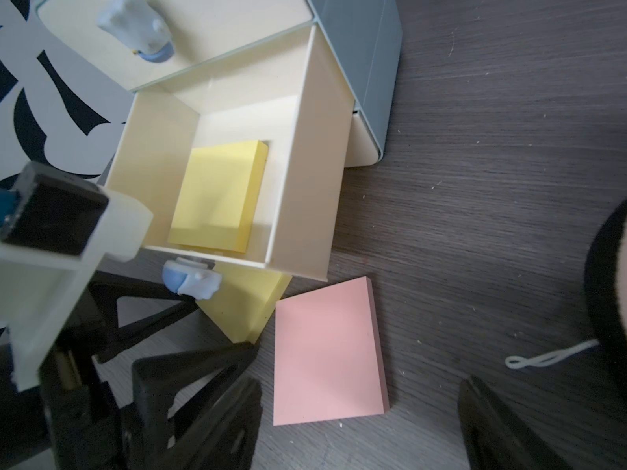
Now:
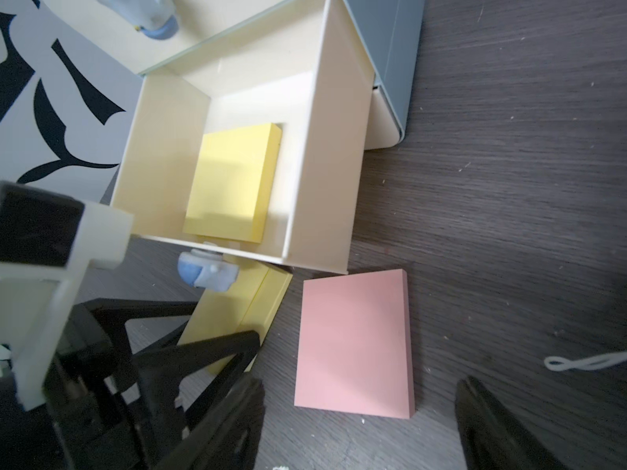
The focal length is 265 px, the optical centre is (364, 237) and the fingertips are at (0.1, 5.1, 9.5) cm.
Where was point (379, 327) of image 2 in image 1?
[356, 333]
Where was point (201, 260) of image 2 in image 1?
[186, 268]
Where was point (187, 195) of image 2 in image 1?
[173, 206]
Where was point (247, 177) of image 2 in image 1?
[234, 190]
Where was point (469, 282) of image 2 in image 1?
[440, 289]
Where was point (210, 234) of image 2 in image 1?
[195, 244]
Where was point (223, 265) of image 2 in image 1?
[208, 273]
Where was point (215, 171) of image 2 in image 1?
[202, 183]
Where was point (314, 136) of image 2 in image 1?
[298, 154]
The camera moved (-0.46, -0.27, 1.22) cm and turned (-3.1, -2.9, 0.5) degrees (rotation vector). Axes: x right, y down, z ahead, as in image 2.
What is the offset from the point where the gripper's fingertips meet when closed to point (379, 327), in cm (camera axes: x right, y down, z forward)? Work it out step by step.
In image 1: (356, 333)
Lens distortion: small
With the camera's turn undone = (356, 333) rotated by (3.1, 2.9, -0.5) degrees = (370, 317)
Parallax in y = 317 - 327 = -10 px
Pixels from centre = 317 - 237 = 80 px
Depth = (focal length * move down - pixels from centre * move ahead) / parallax = (265 * (-0.27) - 80 * 1.22) / (-10) = (-71.55 - 97.6) / (-10) = -169.15 / (-10) = 16.9 cm
Right of the camera ≈ 1.0 cm
Down from the camera ≈ 5.3 cm
From the fingertips = (right, down, depth) - fingertips = (1.0, 5.3, 16.9) - (0.1, 5.1, 9.5) = (0.9, 0.2, 7.4) cm
Is that point where the fingertips would close? no
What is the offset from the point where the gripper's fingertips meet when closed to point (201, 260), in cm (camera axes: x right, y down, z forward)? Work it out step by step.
In image 1: (186, 268)
Lens distortion: small
With the camera's turn undone = (186, 268) rotated by (3.1, 2.9, -0.5) degrees = (206, 254)
Parallax in y = 254 - 260 = -6 px, too small to triangulate
Depth ≈ 15.1 cm
Right of the camera = (x - centre x) * depth / focal length = (201 - 364) * 15.1 / 265 = -9.3 cm
Down from the camera = (y - centre y) * depth / focal length = (260 - 237) * 15.1 / 265 = 1.3 cm
From the fingertips = (right, down, depth) - fingertips = (-9.3, 1.3, 15.1) - (0.1, 5.1, 9.5) = (-9.4, -3.8, 5.6) cm
Is that point where the fingertips would close? no
